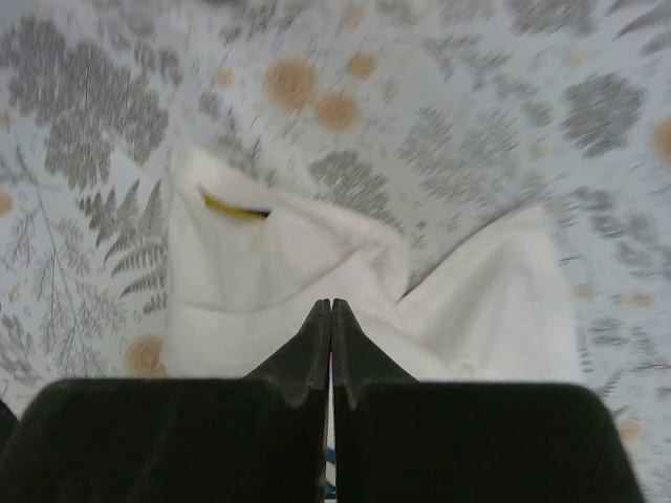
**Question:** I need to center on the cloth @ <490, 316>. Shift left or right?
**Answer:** Right

